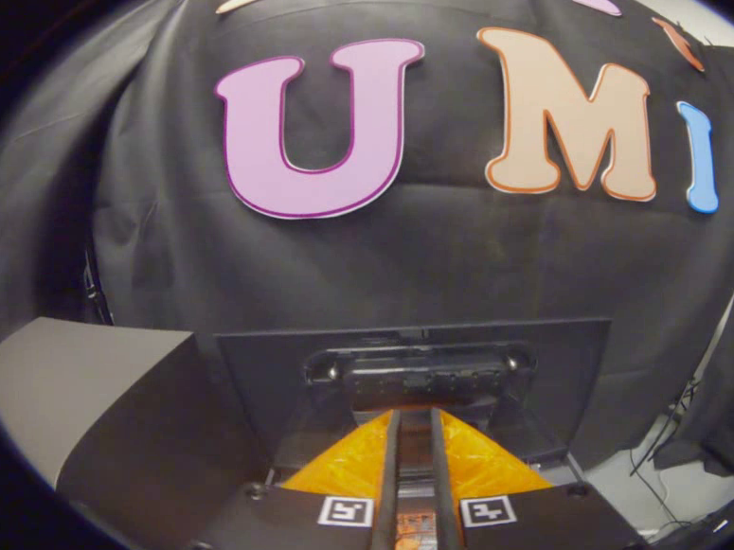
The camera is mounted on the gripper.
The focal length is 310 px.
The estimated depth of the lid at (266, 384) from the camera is 0.257 m.
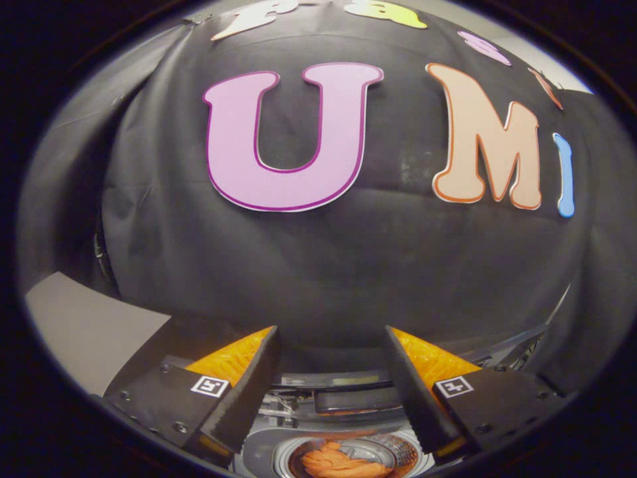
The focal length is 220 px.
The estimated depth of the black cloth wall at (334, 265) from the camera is 0.348 m.
